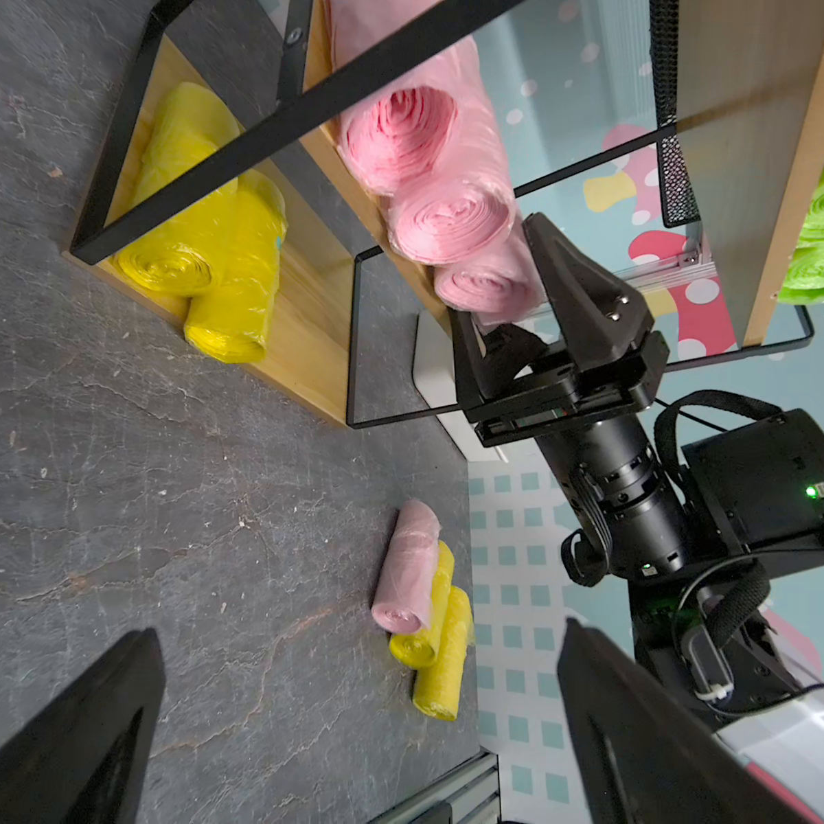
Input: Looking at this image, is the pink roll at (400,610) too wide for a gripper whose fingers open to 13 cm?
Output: no
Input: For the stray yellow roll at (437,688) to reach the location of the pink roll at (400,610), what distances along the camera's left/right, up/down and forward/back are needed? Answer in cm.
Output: left: 4 cm, then up: 10 cm, then back: 4 cm
